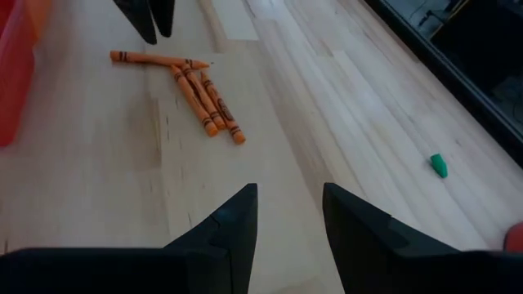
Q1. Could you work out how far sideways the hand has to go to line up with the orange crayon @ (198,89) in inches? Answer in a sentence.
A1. My estimate is 2.8 in left.

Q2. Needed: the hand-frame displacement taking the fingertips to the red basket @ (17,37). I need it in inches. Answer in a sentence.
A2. The red basket is 7.1 in left, 2.5 in up and 4.0 in forward.

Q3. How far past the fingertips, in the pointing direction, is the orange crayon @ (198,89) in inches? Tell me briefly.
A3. Around 6.2 in to go.

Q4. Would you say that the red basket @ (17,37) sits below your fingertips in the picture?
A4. No.

